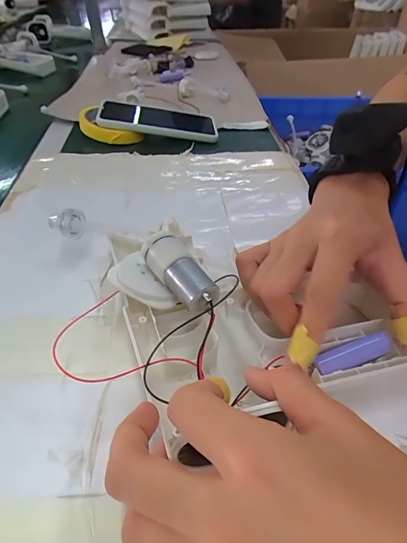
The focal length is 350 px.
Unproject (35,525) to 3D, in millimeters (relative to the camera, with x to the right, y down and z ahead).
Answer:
(-78, 118, 158)

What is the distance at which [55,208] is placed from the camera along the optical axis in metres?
0.371

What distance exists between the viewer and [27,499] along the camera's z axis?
0.165m

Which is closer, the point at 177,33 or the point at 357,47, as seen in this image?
the point at 177,33

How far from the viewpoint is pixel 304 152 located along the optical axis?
2.327 feet

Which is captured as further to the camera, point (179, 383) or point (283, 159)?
point (283, 159)

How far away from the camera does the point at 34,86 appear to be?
2.717 ft

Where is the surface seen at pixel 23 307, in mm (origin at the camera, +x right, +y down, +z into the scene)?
(-133, 27, 260)

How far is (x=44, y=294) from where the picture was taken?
0.888 ft

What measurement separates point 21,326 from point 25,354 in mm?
25

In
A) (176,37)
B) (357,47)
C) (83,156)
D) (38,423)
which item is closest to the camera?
(38,423)

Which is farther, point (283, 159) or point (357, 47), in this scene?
point (357, 47)

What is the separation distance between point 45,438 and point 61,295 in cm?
11.4

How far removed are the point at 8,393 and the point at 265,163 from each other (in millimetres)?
389

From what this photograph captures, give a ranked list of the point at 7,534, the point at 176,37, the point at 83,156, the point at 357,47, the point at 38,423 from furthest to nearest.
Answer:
the point at 357,47 → the point at 176,37 → the point at 83,156 → the point at 38,423 → the point at 7,534

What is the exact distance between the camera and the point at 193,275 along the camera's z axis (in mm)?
212

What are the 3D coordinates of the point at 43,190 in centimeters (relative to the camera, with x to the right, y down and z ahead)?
(-17.4, -8.8, 39.3)

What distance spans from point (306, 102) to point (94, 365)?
784mm

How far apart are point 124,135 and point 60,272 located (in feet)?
0.911

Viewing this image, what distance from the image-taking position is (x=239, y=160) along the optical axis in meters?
0.474

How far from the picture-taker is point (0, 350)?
0.754 feet

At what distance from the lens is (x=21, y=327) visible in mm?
244

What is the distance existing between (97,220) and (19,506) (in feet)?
0.877
